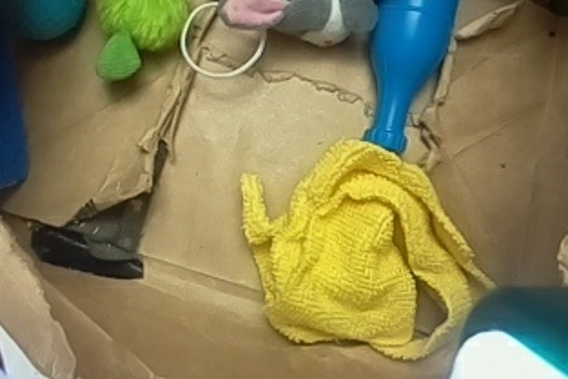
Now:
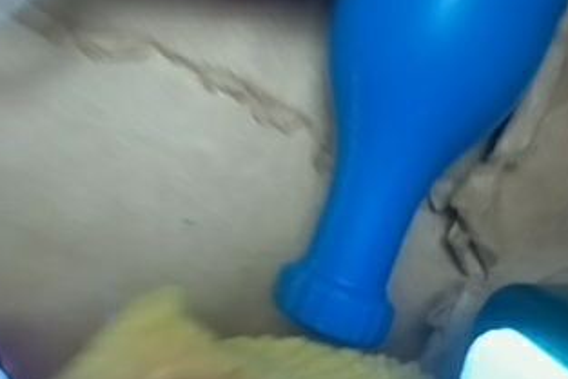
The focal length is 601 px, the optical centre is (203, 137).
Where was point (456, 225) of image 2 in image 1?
[424, 129]
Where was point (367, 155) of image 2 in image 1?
[386, 101]
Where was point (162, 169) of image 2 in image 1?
[304, 123]
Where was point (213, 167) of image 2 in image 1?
[325, 120]
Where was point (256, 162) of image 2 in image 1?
[342, 116]
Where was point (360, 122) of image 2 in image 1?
[382, 90]
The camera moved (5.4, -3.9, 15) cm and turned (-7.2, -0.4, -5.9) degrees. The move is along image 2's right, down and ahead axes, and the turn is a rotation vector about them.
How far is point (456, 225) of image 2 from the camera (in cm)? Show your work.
Match in image 1: (424, 129)
Lens distortion: small
Without the rotation = (424, 129) rotated by (7.2, 0.4, 5.9) degrees = (434, 76)
Shift in y = 76 - 225 = -149 px
Pixels from centre = 76 - 137 = -61 px
Depth = (focal length × move down - pixels from centre × move ahead) / shift = (601 × (-3.9) - (-61) × 15) / (-149) = (-2343.9 - (-915)) / (-149) = -1428.9 / (-149) = 9.6 cm
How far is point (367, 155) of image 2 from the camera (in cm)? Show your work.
Match in image 1: (386, 101)
Lens distortion: small
Without the rotation = (386, 101) rotated by (7.2, 0.4, 5.9) degrees = (400, 44)
Shift in y = 44 - 155 = -111 px
Pixels from centre = 44 - 137 = -93 px
Depth = (focal length × move down - pixels from centre × move ahead) / shift = (601 × (-3.9) - (-93) × 15) / (-111) = (-2343.9 - (-1395)) / (-111) = -948.9 / (-111) = 8.5 cm
